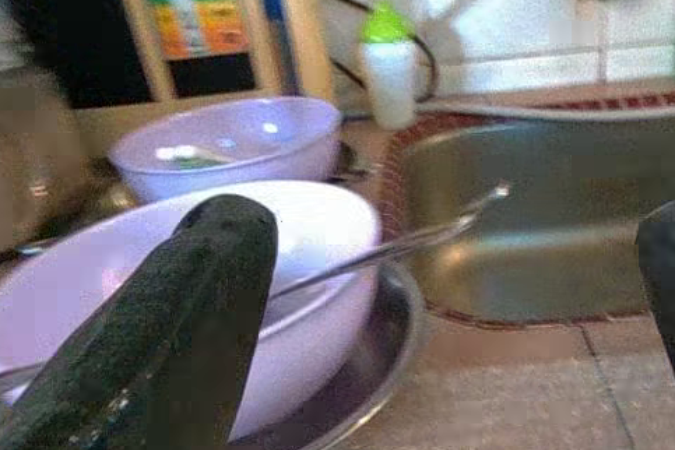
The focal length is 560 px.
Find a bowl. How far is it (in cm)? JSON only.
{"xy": [270, 137], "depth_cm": 41.5}
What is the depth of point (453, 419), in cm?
21.5
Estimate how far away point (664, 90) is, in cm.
58.1
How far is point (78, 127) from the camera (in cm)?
46.4
